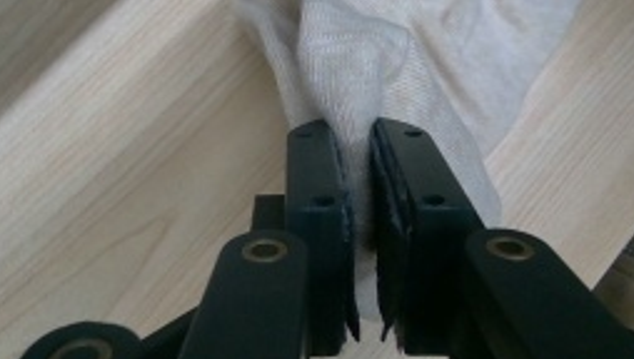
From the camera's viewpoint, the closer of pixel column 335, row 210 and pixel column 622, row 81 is pixel column 335, row 210.
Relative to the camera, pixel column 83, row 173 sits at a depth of fifteen centimetres.
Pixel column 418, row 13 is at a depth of fifteen centimetres.
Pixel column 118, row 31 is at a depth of fifteen centimetres.
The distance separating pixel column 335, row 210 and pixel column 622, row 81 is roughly sixteen centimetres.
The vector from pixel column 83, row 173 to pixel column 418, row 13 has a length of ten centimetres.
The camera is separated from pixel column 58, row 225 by fourteen centimetres.
